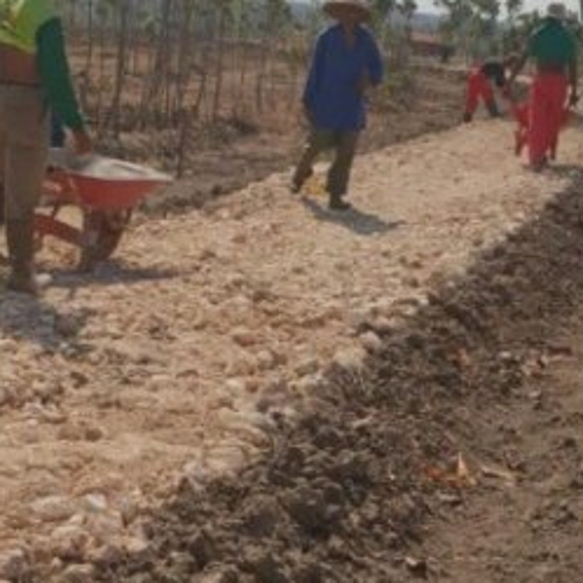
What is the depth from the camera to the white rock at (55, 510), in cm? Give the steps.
Edge pixels: (31, 510), (75, 506)
Physical size across the line of sight ≈ 12.3 cm
Size in the image = √((75 − 31)² + (510 − 506)²) = 44 px
Focal length ≈ 1410 px
Distance from the camera = focal length × physical size / size in the image = 1410 × 12.3 / 44 = 394.2 cm
